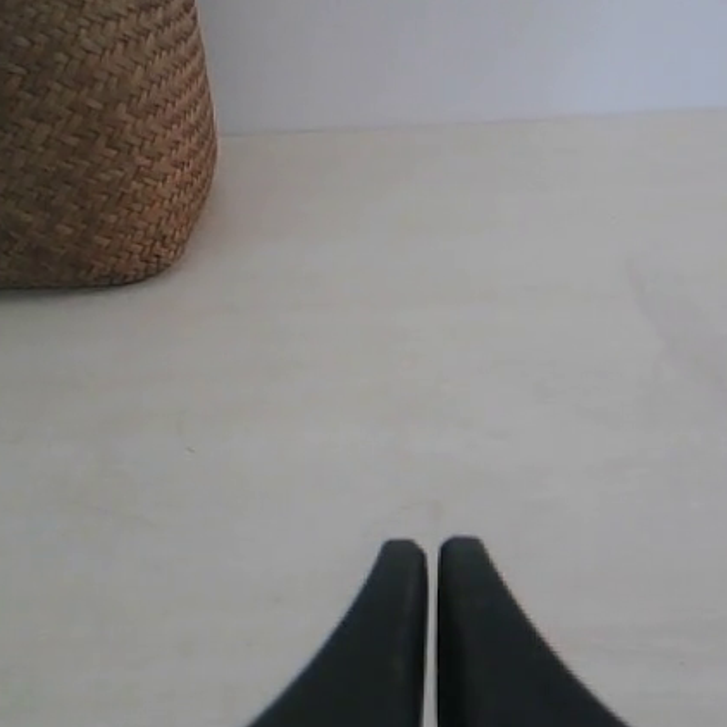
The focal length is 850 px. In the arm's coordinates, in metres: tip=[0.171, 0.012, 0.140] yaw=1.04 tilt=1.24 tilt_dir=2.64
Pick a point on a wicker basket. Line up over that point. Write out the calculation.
Wicker basket: at (54, 135)
Going straight down, the gripper lands: below the picture
Offset right in the picture ≈ -0.185 m
Offset up in the picture ≈ 0.310 m
Picture right, in the arm's axes = (cos(yaw), sin(yaw)) = (cos(1.04), sin(1.04)) = (0.506, 0.862)
Picture up, in the arm's axes = (-sin(yaw), cos(yaw)) = (-0.862, 0.506)
Move = offset right × picture right + offset up × picture up = -0.185 × (0.506, 0.862) + 0.310 × (-0.862, 0.506) = (-0.361, -0.003) m
Target = tip + move = (0.171, 0.012) + (-0.361, -0.003) = (-0.190, 0.009) m
Length of the move = √((-0.361)² + (-0.003)²) = 0.361 m
Lined up to begin with (within 0.02 m)? 0.361 ≥ 0.02, so no
